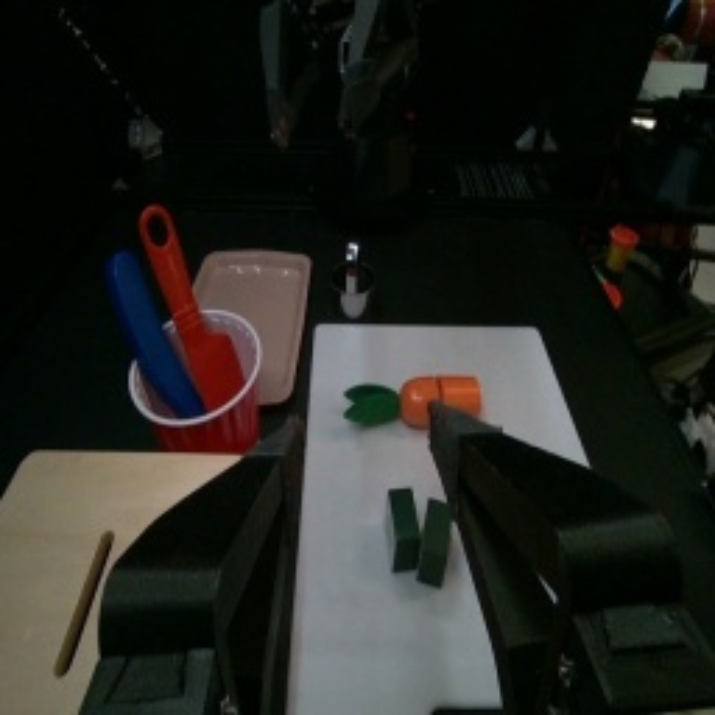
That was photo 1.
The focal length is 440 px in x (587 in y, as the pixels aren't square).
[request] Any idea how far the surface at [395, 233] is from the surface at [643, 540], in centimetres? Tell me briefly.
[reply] roughly 60.3 centimeters
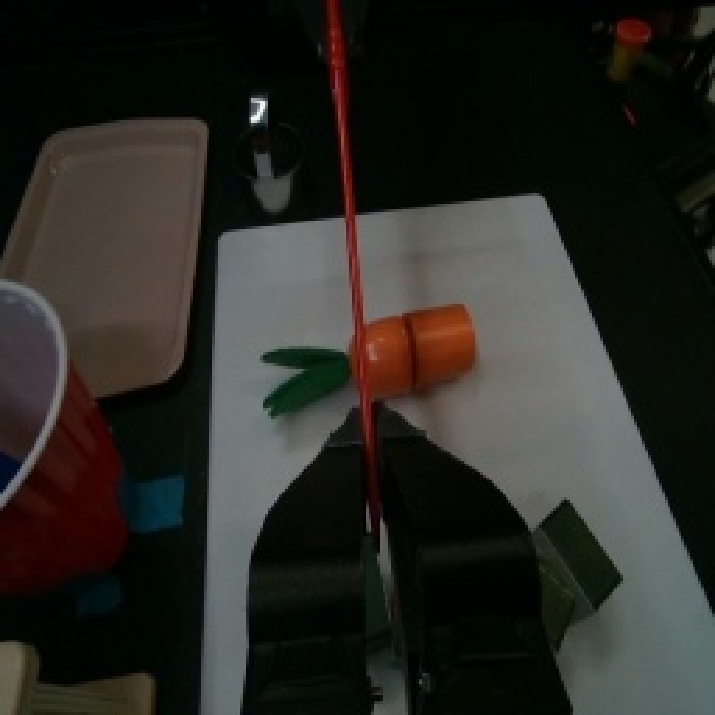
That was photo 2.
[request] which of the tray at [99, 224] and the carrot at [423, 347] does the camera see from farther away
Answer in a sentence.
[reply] It's the tray.
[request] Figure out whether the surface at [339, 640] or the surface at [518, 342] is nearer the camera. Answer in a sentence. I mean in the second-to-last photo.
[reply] Pretty sure it's the surface at [339, 640].
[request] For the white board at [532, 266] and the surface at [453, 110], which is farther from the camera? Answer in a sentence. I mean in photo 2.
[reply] I think the surface at [453, 110].
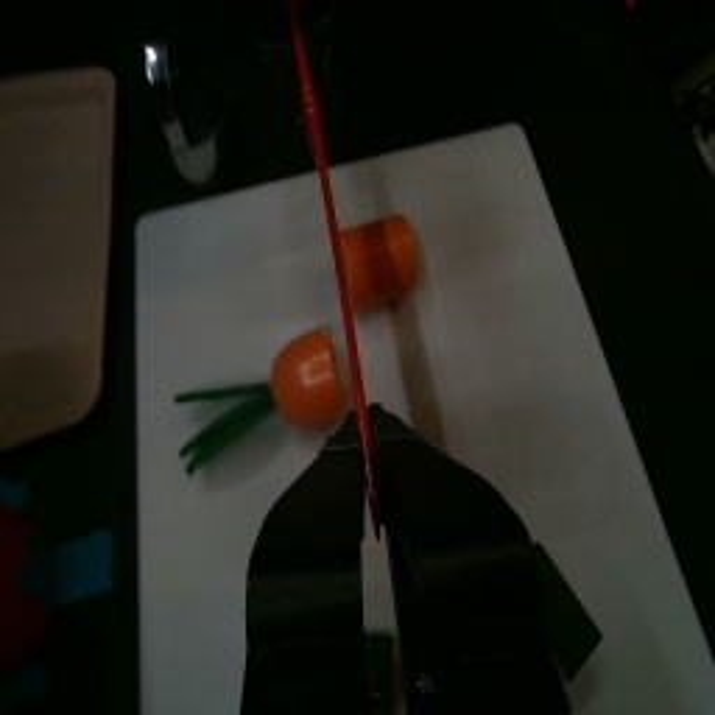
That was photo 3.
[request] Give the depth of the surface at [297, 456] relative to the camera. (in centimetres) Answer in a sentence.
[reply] Its depth is about 24.1 centimeters.
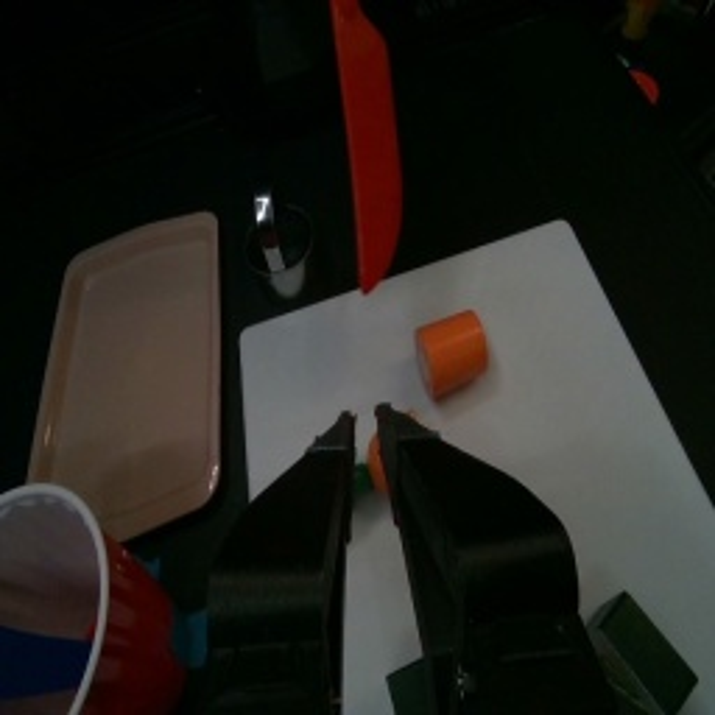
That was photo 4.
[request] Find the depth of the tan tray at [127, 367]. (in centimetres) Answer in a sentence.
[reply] I'd say 35.2 centimeters.
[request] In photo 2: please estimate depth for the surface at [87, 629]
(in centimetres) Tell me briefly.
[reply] Roughly 23.4 centimeters from the viewpoint.
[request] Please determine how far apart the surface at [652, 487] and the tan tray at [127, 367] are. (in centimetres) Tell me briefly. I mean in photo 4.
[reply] Around 38.0 centimeters.
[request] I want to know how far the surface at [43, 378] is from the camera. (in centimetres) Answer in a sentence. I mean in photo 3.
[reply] The depth is 25.7 centimeters.
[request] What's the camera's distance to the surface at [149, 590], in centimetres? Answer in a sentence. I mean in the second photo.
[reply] It's about 24.2 centimeters away.
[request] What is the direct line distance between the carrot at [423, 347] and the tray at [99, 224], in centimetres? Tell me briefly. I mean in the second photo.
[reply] About 27.7 centimeters.
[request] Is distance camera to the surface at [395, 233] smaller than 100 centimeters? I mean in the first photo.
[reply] Yes.
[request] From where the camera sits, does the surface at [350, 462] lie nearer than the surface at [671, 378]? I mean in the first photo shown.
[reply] Yes.
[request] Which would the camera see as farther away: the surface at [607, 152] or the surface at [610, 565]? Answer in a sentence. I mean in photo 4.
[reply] I'd go with the surface at [607, 152].
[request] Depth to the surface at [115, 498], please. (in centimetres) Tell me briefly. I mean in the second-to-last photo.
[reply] 23.9 centimeters or so.
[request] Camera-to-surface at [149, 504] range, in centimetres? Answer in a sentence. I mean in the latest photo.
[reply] It's 30.0 centimeters away.
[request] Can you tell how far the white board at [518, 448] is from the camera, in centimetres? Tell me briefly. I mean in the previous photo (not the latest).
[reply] Somewhere near 24.0 centimeters.
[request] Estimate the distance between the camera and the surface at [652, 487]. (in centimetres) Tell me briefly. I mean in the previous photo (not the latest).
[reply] About 23.3 centimeters from the camera.
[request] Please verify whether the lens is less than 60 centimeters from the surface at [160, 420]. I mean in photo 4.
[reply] Yes.
